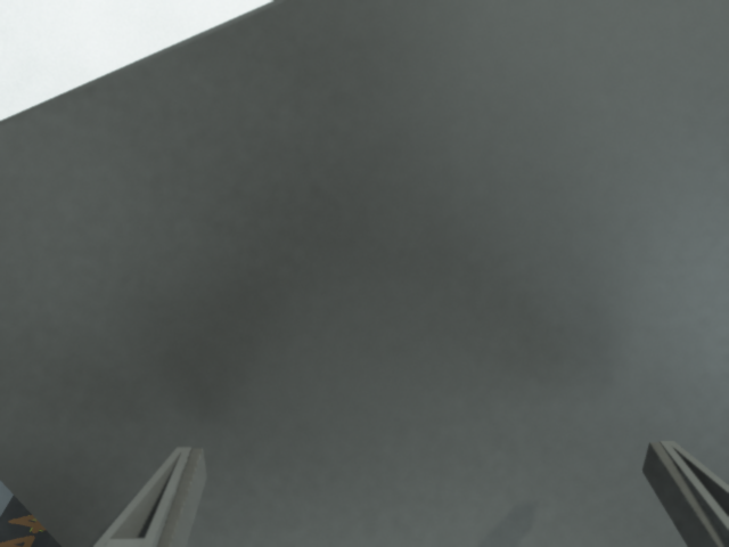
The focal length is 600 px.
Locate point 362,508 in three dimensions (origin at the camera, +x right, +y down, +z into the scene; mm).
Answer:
(0, 57, 145)

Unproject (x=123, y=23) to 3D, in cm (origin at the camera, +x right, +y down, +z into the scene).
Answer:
(-6.4, -6.6, 15.8)

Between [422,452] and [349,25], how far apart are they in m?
0.093

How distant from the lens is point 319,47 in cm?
9.8

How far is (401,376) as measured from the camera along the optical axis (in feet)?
0.421

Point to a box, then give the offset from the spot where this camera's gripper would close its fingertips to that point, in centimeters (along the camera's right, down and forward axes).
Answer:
(376,275), offset (-1.0, -3.8, -0.4)

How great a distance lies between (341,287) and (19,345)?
65mm

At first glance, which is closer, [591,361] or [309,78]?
[309,78]

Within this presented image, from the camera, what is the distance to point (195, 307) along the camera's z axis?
118 millimetres

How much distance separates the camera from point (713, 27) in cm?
10.1

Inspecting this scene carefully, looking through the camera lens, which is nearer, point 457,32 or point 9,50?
point 457,32

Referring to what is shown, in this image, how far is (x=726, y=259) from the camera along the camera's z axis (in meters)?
0.121

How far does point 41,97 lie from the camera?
6.49 inches

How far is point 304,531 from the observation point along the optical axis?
5.79 inches

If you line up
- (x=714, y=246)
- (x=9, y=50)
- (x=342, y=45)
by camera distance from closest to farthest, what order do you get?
1. (x=342, y=45)
2. (x=714, y=246)
3. (x=9, y=50)

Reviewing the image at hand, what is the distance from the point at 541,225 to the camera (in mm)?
115

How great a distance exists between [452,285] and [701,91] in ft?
0.184

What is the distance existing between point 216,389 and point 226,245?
0.034 m
